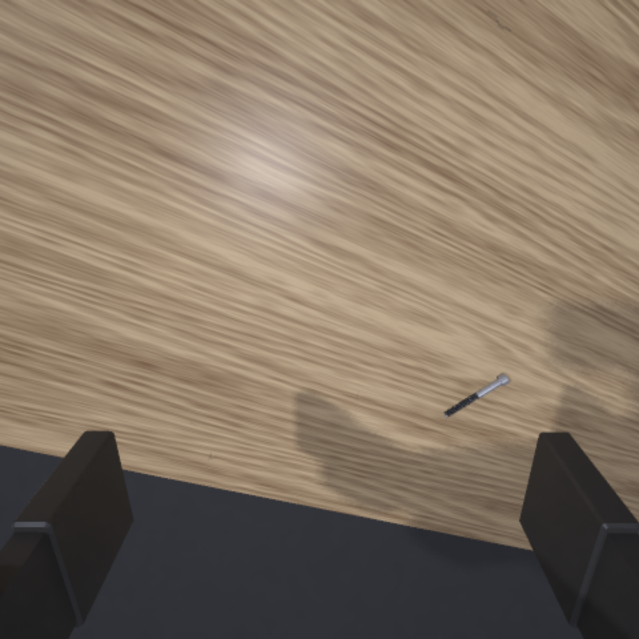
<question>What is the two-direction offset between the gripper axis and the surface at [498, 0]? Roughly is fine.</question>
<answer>right by 5 cm, then up by 10 cm</answer>
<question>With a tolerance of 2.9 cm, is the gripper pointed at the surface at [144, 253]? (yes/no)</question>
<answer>no</answer>
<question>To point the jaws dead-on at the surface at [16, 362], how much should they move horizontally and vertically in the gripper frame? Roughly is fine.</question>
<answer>left by 9 cm, then up by 0 cm</answer>
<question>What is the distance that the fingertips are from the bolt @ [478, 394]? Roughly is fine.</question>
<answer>about 10 cm</answer>
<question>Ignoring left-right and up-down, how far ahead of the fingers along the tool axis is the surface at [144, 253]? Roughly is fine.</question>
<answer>about 5 cm</answer>
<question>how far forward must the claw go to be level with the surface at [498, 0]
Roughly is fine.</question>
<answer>about 8 cm</answer>
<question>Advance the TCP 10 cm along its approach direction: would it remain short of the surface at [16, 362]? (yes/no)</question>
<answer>no</answer>
